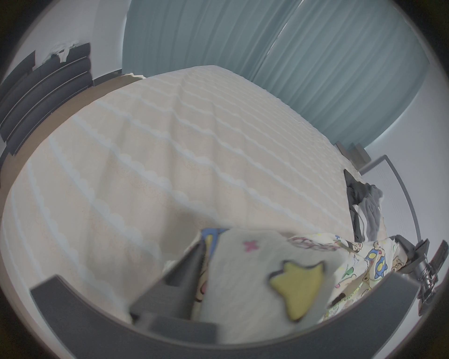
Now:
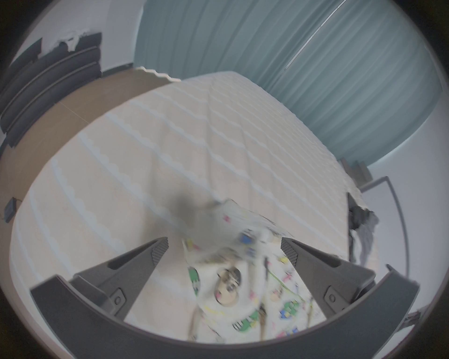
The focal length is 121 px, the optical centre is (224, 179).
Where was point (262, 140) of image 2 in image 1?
[234, 111]
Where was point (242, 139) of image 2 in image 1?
[210, 109]
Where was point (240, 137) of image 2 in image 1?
[209, 108]
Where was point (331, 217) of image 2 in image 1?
[323, 187]
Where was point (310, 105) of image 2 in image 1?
[296, 90]
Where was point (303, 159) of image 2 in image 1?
[285, 132]
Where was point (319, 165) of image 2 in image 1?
[306, 140]
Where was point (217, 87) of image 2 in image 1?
[193, 76]
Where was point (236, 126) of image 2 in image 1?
[206, 100]
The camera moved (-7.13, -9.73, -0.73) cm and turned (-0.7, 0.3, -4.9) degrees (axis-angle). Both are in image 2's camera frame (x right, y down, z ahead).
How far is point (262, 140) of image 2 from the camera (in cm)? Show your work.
Match in image 1: (234, 111)
Lens distortion: too large to triangulate
Estimated depth ≈ 36.5 cm
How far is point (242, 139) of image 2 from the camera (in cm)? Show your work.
Match in image 1: (210, 109)
Lens distortion: too large to triangulate
Estimated depth ≈ 31.8 cm
